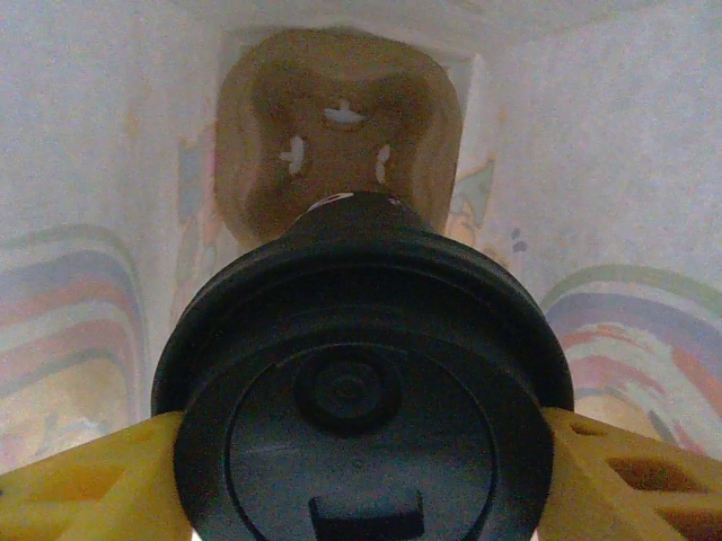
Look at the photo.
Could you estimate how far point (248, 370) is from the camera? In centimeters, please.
7.0
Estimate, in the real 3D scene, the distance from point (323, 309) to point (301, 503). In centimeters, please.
3.8
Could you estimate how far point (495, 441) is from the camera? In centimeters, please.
7.6
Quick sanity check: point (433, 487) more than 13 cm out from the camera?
No.
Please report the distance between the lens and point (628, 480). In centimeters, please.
7.0
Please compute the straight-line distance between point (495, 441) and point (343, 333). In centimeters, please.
3.4
